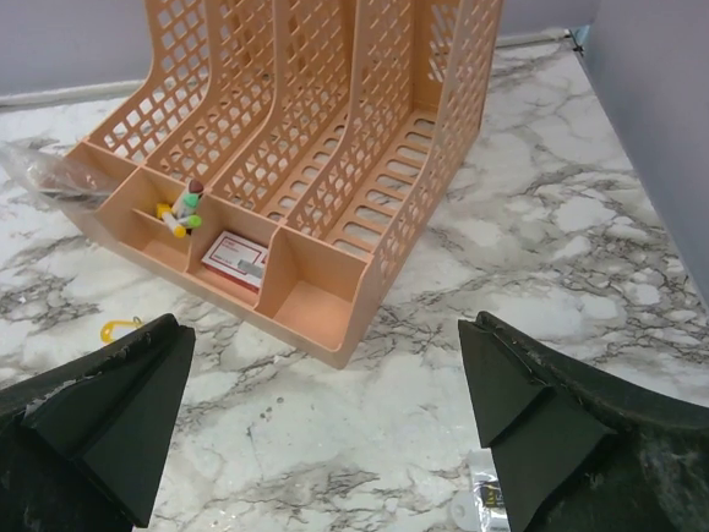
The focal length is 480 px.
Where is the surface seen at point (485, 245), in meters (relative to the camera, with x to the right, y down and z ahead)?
(0.127, -0.020, 0.468)

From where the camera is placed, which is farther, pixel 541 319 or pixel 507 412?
pixel 541 319

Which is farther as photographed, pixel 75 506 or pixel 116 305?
pixel 116 305

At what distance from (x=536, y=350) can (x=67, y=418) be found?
0.093m

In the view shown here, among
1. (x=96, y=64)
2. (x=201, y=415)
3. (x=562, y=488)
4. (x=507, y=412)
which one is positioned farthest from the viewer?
(x=96, y=64)

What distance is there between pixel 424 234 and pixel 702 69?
0.933ft

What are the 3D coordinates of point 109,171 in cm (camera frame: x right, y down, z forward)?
(-24.5, -9.4, 47.1)

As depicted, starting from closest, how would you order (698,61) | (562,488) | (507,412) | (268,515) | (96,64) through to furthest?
(562,488) < (507,412) < (268,515) < (698,61) < (96,64)

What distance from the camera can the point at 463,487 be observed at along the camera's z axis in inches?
14.16

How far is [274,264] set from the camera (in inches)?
15.88

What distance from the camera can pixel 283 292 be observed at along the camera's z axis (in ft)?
1.443

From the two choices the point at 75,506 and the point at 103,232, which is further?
the point at 103,232

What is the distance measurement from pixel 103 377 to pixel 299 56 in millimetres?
434

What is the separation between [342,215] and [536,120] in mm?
256

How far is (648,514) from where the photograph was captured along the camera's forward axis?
0.207 ft

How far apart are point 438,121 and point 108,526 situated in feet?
1.166

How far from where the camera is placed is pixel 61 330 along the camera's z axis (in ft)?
1.498

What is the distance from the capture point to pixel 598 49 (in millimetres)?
601

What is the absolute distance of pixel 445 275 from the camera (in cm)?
45.4

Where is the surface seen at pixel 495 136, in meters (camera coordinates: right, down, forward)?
(0.158, -0.146, 0.541)

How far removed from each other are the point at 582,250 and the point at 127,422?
443mm

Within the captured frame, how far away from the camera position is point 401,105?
520mm

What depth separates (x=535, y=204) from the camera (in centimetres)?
48.7
